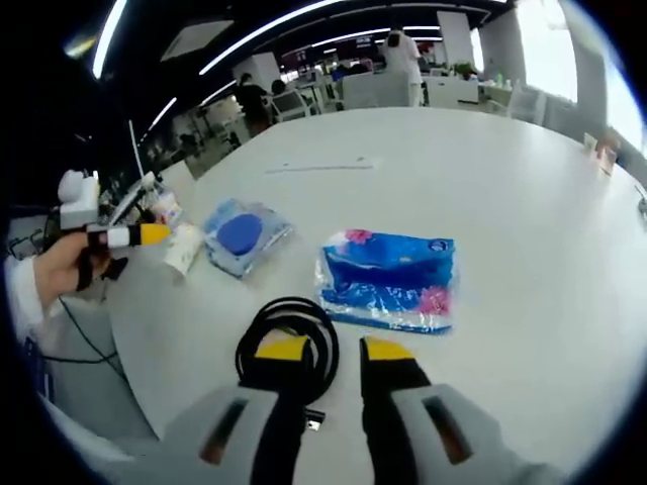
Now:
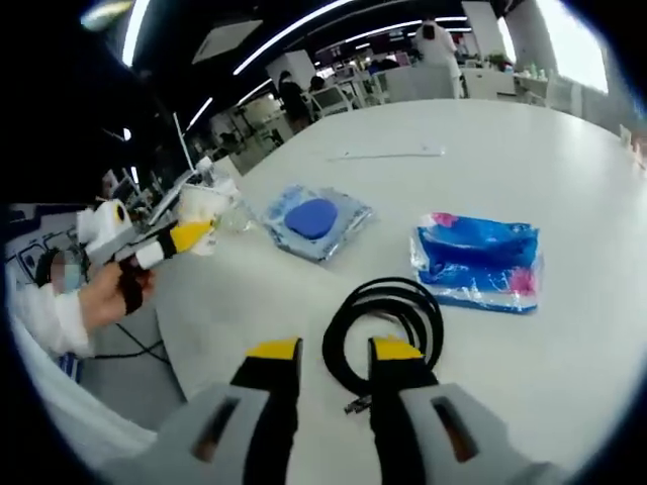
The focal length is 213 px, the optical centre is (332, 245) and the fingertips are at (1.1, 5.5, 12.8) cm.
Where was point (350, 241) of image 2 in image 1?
[268, 259]
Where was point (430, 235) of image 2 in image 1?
[335, 255]
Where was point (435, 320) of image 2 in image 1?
[334, 339]
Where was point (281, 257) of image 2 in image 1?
[210, 272]
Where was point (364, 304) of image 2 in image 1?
[274, 319]
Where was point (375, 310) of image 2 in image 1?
[283, 326]
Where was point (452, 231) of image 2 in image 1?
[364, 250]
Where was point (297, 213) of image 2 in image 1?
[227, 229]
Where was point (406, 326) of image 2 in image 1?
[307, 344]
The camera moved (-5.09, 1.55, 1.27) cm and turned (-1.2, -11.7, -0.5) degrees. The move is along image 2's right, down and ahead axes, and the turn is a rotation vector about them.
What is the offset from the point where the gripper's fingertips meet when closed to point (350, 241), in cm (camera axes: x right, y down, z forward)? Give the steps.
Same point in image 1: (268, 259)
Lens distortion: small
Corrected for the turn = (268, 259) rotated by (1.2, 11.7, 0.5) degrees = (313, 254)
Parallax in x = 313 - 350 = -37 px
Pixels from centre = 313 - 332 = -19 px
Depth = (focal length × move right - pixels from centre × move ahead) / parallax = (213 × (-5.09) - (-19) × 1.27) / (-37) = (-1084.17 - (-24.13)) / (-37) = -1060.04 / (-37) = 28.6 cm
Right of the camera = (x - centre x) × depth / focal length = (350 - 332) × 28.6 / 213 = 2.4 cm
Down from the camera = (y - centre y) × depth / focal length = (241 - 245) × 28.6 / 213 = -0.5 cm
Offset = (right, down, depth) - fingertips = (2.4, -0.5, 28.6) - (1.1, 5.5, 12.8) = (1.3, -6.0, 15.8) cm
Is that point where the fingertips would close? no
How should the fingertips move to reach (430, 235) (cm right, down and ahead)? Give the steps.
Same point in image 1: (335, 255)
Lens distortion: too large to triangulate
Estimated depth ≈ 19.5 cm
Right of the camera ≈ 9.7 cm
Down from the camera ≈ -1.0 cm
Offset = (right, down, depth) - fingertips = (9.7, -1.0, 19.5) - (1.1, 5.5, 12.8) = (8.6, -6.5, 6.7) cm
Is that point where the fingertips would close? no
